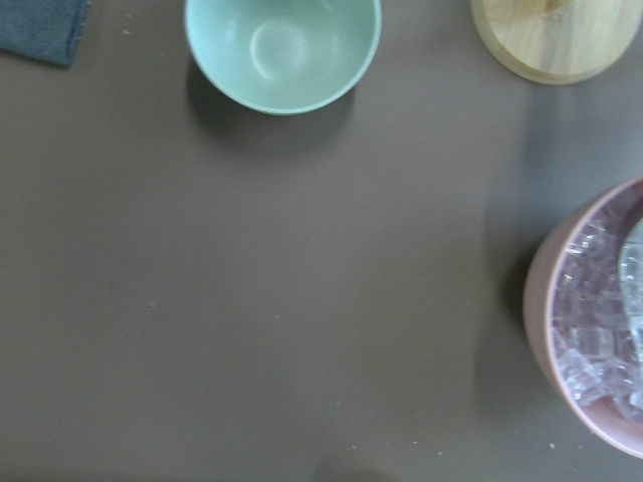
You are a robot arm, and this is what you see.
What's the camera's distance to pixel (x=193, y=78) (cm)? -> About 37.5cm
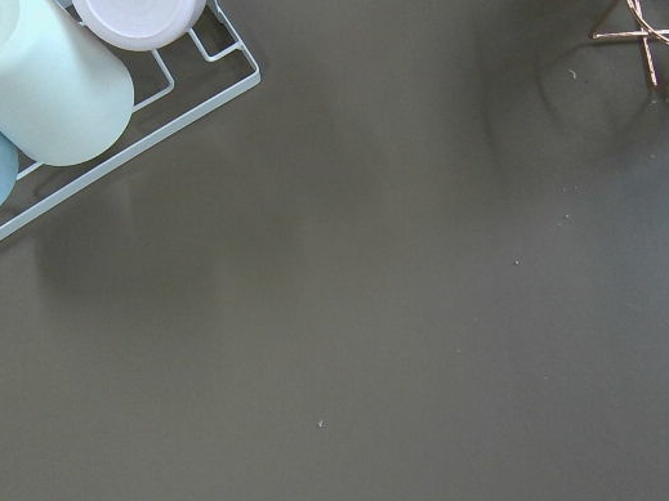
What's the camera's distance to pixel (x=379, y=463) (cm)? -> About 38.5cm
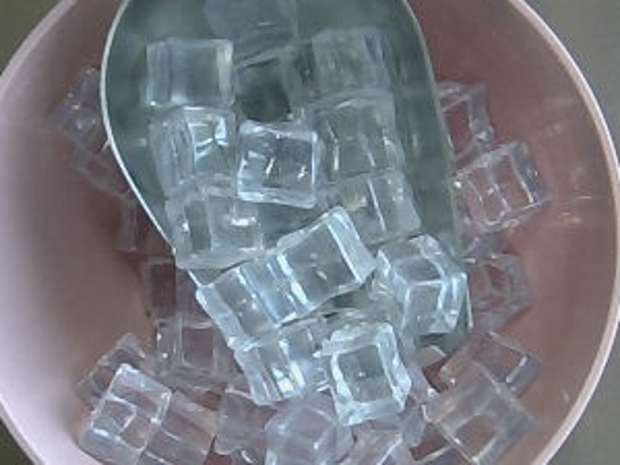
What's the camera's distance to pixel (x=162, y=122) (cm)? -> About 29.8cm
